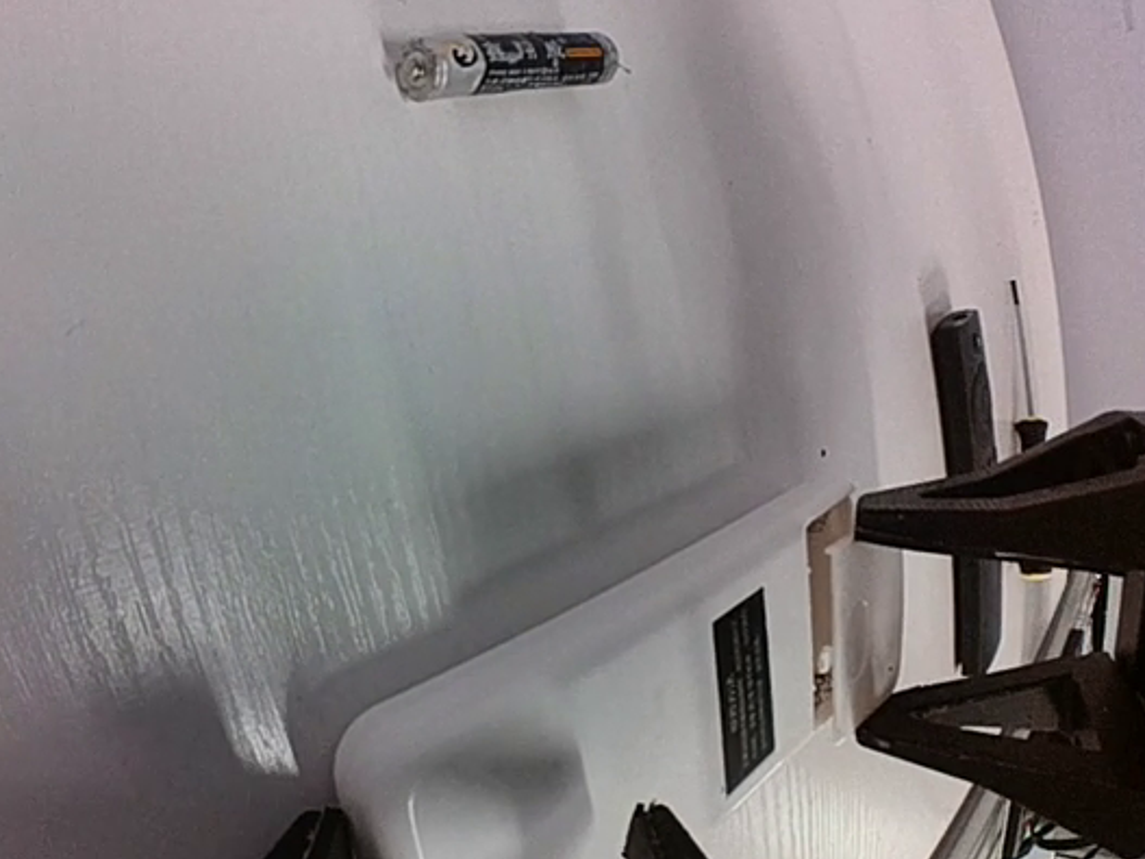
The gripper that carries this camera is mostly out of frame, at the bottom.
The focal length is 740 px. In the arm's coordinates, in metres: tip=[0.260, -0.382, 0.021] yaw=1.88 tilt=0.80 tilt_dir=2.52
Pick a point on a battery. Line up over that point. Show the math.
Battery: pixel (472, 64)
Going straight down, the gripper lands at: (482, 848)
Offset right in the image ≈ 0.001 m
Offset up in the image ≈ 0.112 m
Image right, in the arm's axes = (cos(yaw), sin(yaw)) = (cos(1.88), sin(1.88)) = (-0.304, 0.953)
Image up, in the arm's axes = (-sin(yaw), cos(yaw)) = (-0.953, -0.304)
Move = offset right · image right + offset up · image up = 0.001 · (-0.304, 0.953) + 0.112 · (-0.953, -0.304) = (-0.107, -0.033) m
Goal = tip + move = (0.260, -0.382) + (-0.107, -0.033) = (0.153, -0.415) m
Length of the move = √((-0.107)² + (-0.033)²) = 0.112 m
Lined up before the move (within 0.02 m)? 0.112 ≥ 0.02, so no
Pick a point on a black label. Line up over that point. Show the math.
Black label: pixel (744, 636)
Going straight down, the gripper lands at: (482, 848)
Offset right in the image ≈ 0.054 m
Offset up in the image ≈ 0.024 m
Image right, in the arm's axes = (cos(yaw), sin(yaw)) = (cos(1.88), sin(1.88)) = (-0.304, 0.953)
Image up, in the arm's axes = (-sin(yaw), cos(yaw)) = (-0.953, -0.304)
Move = offset right · image right + offset up · image up = 0.054 · (-0.304, 0.953) + 0.024 · (-0.953, -0.304) = (-0.039, 0.044) m
Goal = tip + move = (0.260, -0.382) + (-0.039, 0.044) = (0.221, -0.338) m
Length of the move = √((-0.039)² + 0.044²) = 0.059 m
Lined up before the move (within 0.02 m)? 0.059 ≥ 0.02, so no
